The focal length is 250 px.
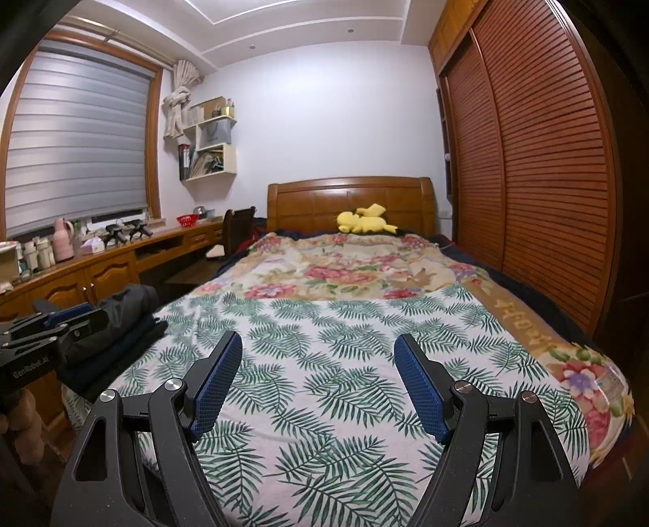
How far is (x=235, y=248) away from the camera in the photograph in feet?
5.459

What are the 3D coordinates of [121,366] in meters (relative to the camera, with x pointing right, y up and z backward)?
(-0.492, -0.244, -0.448)

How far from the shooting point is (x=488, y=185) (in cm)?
108.7

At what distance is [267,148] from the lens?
6.983 feet

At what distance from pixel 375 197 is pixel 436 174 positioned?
633mm

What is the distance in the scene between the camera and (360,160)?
6.683 ft

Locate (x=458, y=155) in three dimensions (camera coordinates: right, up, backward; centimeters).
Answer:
(101.7, 82.1, -145.6)

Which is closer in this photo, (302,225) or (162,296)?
(162,296)

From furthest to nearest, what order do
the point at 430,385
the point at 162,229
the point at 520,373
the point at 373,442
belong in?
the point at 162,229 > the point at 520,373 > the point at 373,442 > the point at 430,385

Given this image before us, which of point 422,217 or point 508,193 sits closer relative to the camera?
point 508,193

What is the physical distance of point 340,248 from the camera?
1.697 m

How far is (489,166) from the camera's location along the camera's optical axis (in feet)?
3.392

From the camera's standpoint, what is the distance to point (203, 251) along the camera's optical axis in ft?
6.623

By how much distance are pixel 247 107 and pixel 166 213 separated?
1292 millimetres

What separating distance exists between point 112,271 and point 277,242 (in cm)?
118.8

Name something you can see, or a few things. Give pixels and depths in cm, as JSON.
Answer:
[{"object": "palm-leaf sheet", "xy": [325, 345], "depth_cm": 62.2}, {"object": "flowered quilt", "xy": [345, 272], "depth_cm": 125.2}]

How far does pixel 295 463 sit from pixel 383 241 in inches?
63.69

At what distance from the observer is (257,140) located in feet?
6.953
